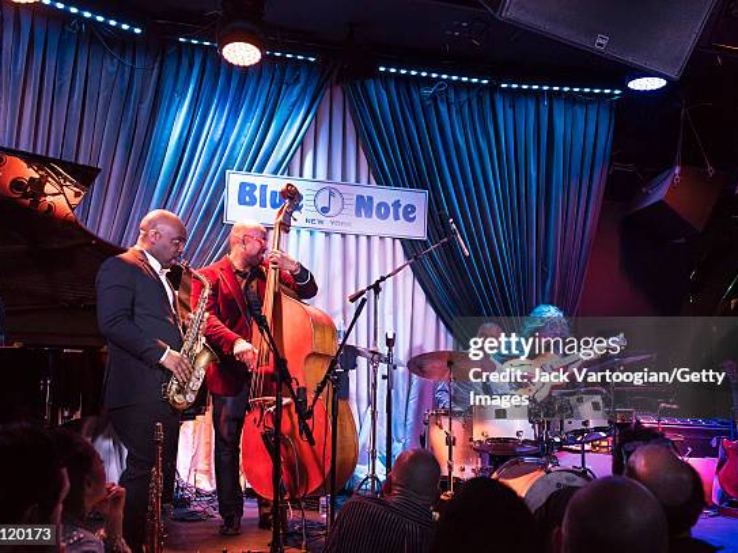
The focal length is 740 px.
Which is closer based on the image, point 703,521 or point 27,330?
point 27,330

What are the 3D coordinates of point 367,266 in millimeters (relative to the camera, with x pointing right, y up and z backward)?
(-13, 96, -7477)

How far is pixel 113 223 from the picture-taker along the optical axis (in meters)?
6.47

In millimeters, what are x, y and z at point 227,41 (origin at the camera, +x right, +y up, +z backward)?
(-1131, 1882, -5967)

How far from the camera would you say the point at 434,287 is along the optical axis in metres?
7.58

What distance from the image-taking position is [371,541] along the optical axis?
2367mm

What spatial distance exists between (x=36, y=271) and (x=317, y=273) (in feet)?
10.2

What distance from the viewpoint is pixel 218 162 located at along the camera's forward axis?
696 cm

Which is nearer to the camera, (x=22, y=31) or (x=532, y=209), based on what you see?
(x=22, y=31)

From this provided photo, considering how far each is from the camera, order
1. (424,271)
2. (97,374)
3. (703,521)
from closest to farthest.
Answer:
(97,374), (703,521), (424,271)

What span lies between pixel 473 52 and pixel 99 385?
17.3ft

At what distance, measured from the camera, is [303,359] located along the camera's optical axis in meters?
4.70

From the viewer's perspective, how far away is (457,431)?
6460 millimetres

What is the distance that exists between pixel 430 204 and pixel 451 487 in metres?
2.96

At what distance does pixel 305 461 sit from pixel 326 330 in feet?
2.73

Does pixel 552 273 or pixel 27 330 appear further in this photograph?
pixel 552 273

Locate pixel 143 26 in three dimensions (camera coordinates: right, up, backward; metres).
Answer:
(-2.05, 2.27, -6.77)

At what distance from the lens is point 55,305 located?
4.63 metres

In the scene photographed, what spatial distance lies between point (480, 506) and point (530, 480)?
2834mm

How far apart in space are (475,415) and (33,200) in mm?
3831

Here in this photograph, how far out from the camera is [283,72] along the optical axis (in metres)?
7.39

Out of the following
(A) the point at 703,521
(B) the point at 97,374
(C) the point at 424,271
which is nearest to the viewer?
(B) the point at 97,374

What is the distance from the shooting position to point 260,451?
15.2ft
